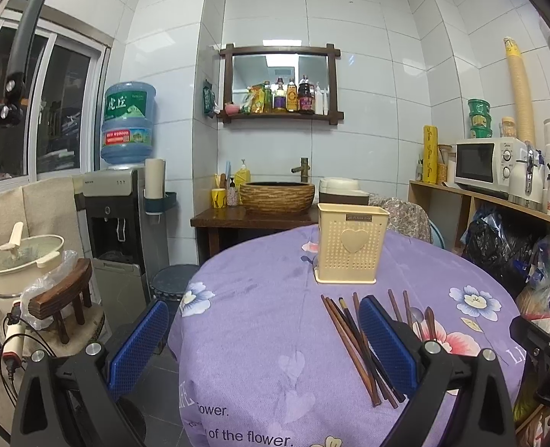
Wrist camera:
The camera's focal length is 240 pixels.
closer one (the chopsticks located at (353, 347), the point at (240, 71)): The chopsticks located at (353, 347).
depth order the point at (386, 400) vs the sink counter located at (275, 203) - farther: The sink counter located at (275, 203).
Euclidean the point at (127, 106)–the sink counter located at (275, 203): 80 cm.
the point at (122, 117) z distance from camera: 78 cm.
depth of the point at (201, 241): 118 cm.
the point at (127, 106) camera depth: 77 cm.
